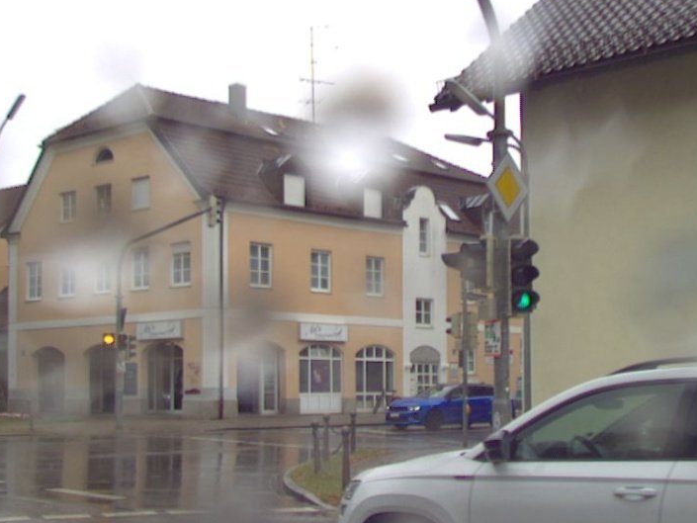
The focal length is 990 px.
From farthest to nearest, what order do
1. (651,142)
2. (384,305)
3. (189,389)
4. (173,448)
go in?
(384,305) > (173,448) > (189,389) > (651,142)

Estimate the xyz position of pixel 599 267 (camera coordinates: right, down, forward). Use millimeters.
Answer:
(3906, 101, 15575)

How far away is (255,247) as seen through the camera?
3782 centimetres

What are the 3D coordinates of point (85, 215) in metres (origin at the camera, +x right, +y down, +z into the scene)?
(-10.92, -1.84, 40.85)

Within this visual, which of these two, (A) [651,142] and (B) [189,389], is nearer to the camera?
(A) [651,142]

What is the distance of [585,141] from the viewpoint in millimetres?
15931

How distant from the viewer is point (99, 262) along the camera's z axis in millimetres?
40226

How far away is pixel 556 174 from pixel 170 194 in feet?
78.7

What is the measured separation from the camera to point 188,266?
37.5 m

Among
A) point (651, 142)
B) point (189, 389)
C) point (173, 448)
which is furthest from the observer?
point (173, 448)

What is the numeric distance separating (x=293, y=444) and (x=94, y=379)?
12.7m

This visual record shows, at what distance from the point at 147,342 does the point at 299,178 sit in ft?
28.6

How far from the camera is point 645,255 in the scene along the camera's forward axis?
15.1m

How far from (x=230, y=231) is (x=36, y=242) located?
10760 mm

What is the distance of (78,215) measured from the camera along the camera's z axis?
1616 inches

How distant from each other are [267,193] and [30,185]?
440 inches

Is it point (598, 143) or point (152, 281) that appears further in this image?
point (152, 281)

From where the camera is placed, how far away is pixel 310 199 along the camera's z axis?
135 ft

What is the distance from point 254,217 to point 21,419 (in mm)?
11430

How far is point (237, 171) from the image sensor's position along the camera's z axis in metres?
39.5

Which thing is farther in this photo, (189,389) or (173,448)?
(173,448)

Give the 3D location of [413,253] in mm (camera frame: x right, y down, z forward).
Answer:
(2842, -285, 43469)

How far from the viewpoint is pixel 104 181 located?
1587 inches
